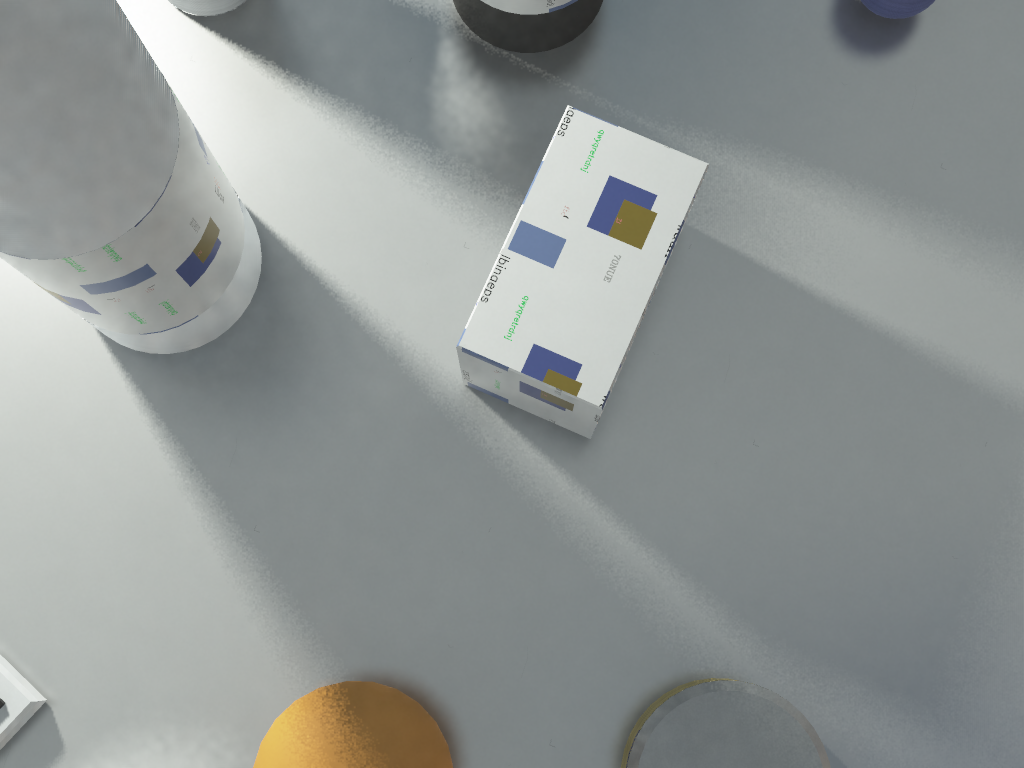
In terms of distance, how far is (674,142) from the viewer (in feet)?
2.052

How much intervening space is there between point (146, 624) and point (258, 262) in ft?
0.557

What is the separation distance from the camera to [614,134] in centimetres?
54.2

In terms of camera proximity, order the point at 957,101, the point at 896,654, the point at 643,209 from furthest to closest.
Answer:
the point at 957,101 > the point at 896,654 > the point at 643,209

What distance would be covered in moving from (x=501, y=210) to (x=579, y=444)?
116 millimetres

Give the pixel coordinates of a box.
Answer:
[578,271]

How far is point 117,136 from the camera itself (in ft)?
1.333

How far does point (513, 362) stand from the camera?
52.4 cm

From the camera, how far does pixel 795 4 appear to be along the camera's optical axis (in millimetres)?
638

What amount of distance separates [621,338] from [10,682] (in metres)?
0.299

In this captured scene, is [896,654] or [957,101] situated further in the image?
[957,101]

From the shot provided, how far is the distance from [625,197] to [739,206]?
0.337ft

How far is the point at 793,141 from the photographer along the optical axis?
0.625 metres

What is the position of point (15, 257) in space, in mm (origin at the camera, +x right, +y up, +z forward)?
(-171, 44, 456)

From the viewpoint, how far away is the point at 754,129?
627mm

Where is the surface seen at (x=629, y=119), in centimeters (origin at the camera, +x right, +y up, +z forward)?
(5.6, 12.6, 62.7)

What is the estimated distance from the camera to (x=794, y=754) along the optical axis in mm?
539

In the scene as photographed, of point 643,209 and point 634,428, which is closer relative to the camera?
point 643,209
